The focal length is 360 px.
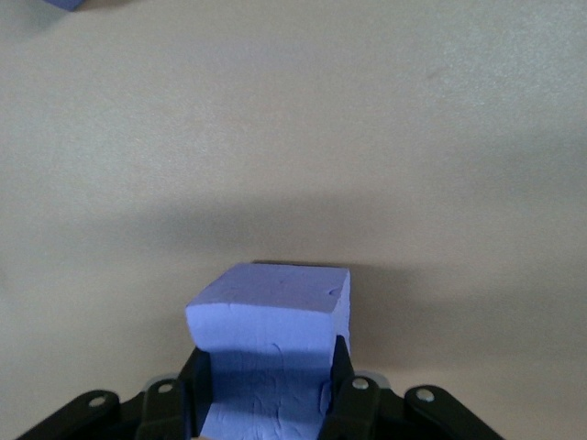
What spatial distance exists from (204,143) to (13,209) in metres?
0.141

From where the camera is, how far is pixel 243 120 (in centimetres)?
18.5

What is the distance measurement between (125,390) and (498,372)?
22.9 centimetres

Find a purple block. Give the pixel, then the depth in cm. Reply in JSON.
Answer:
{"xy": [271, 342], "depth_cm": 13.2}

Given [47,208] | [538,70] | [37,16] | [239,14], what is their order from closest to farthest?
[538,70] → [239,14] → [37,16] → [47,208]

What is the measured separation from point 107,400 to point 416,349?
149 mm

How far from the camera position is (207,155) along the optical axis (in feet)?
0.630

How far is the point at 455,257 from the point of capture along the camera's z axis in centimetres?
17.7

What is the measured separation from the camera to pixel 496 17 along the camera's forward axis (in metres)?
0.153

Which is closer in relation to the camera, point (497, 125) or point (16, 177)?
point (497, 125)

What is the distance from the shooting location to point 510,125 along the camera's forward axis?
16.0 centimetres

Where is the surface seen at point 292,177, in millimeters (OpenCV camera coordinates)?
(-2, -23, 185)

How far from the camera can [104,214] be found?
0.697ft

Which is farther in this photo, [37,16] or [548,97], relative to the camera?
[37,16]

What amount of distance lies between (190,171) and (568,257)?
0.638ft

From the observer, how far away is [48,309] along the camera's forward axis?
0.236 m

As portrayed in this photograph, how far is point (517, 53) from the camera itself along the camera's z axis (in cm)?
15.4

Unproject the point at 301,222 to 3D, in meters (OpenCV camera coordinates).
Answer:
(0.003, 0.000, 0.189)
